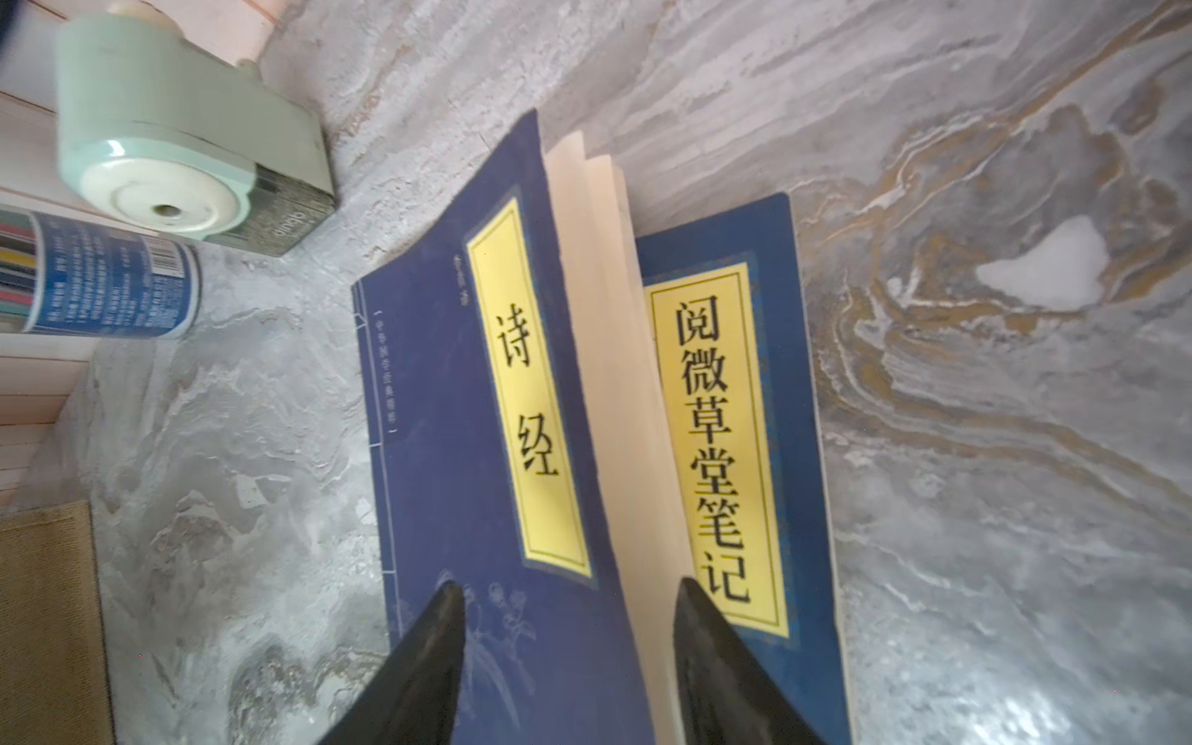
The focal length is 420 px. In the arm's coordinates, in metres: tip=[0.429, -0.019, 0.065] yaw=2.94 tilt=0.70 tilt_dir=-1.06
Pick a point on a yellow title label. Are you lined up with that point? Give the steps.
Yellow title label: at (552, 541)
Where the gripper would land if lowered vertically: (649, 538)
Offset right in the image ≈ -0.016 m
Offset up in the image ≈ 0.006 m
Image right, in the arm's axes = (cos(yaw), sin(yaw)) = (cos(2.94), sin(2.94)) = (-0.980, 0.200)
Image up, in the arm's axes = (-sin(yaw), cos(yaw)) = (-0.200, -0.980)
Move = offset right × image right + offset up × image up = -0.016 × (-0.980, 0.200) + 0.006 × (-0.200, -0.980) = (0.014, -0.009) m
Target = tip + move = (0.429, -0.019) + (0.014, -0.009) = (0.443, -0.028) m
Length of the move = √(0.014² + (-0.009)²) = 0.017 m
Lined up (within 0.02 m)? 0.017 < 0.02, so yes
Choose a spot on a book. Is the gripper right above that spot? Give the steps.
Book: at (540, 474)
Where the gripper would land if lowered vertically: (649, 538)
Offset right in the image ≈ -0.020 m
Offset up in the image ≈ 0.023 m
Image right, in the arm's axes = (cos(yaw), sin(yaw)) = (cos(2.94), sin(2.94)) = (-0.980, 0.200)
Image up, in the arm's axes = (-sin(yaw), cos(yaw)) = (-0.200, -0.980)
Move = offset right × image right + offset up × image up = -0.020 × (-0.980, 0.200) + 0.023 × (-0.200, -0.980) = (0.015, -0.027) m
Target = tip + move = (0.429, -0.019) + (0.015, -0.027) = (0.444, -0.046) m
Length of the move = √(0.015² + (-0.027)²) = 0.031 m
Lined up (within 0.02 m)? 0.031 ≥ 0.02, so no
